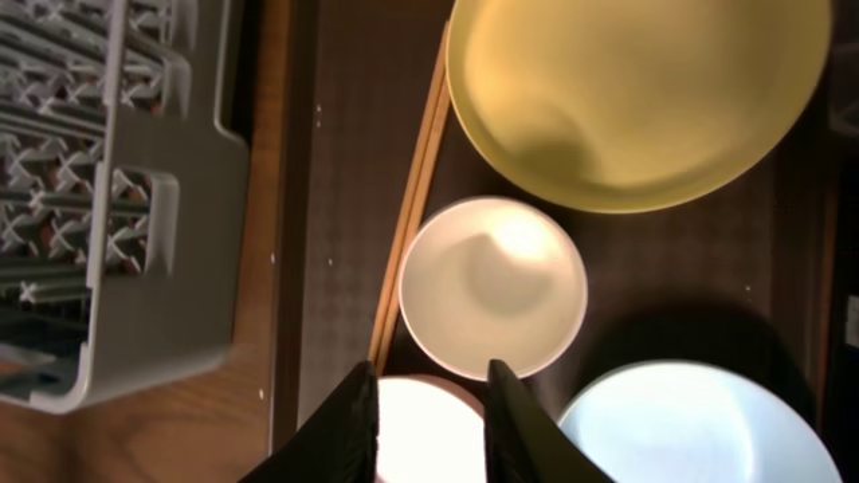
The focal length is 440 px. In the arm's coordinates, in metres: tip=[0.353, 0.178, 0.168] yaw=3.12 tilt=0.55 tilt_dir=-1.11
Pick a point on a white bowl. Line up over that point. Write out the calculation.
White bowl: at (493, 281)
Going straight down, the gripper lands at: (503, 315)
Error right in the image: about -0.007 m
Error up in the image: about 0.019 m
Image right, in the arm's axes = (cos(yaw), sin(yaw)) = (cos(3.12), sin(3.12)) = (-1.000, 0.022)
Image up, in the arm's axes = (-sin(yaw), cos(yaw)) = (-0.022, -1.000)
Move = error right * image right + error up * image up = -0.007 * (-1.000, 0.022) + 0.019 * (-0.022, -1.000) = (0.007, -0.019) m
New position = tip + move = (0.353, 0.178) + (0.007, -0.019) = (0.360, 0.159) m
Length of the move = sqrt(0.007^2 + (-0.019)^2) = 0.02025 m
Lined up to begin with (within 0.02 m)? 0.02025 >= 0.02, so no
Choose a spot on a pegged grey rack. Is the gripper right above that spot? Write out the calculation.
Pegged grey rack: at (90, 114)
Going straight down, the gripper lands at: (503, 315)
Error right in the image: about -0.316 m
Error up in the image: about 0.142 m
Image right, in the arm's axes = (cos(yaw), sin(yaw)) = (cos(3.12), sin(3.12)) = (-1.000, 0.022)
Image up, in the arm's axes = (-sin(yaw), cos(yaw)) = (-0.022, -1.000)
Move = error right * image right + error up * image up = -0.316 * (-1.000, 0.022) + 0.142 * (-0.022, -1.000) = (0.313, -0.149) m
New position = tip + move = (0.353, 0.178) + (0.313, -0.149) = (0.666, 0.029) m
Length of the move = sqrt(0.313^2 + (-0.149)^2) = 0.347 m
Lined up (within 0.02 m)? 0.347 >= 0.02, so no
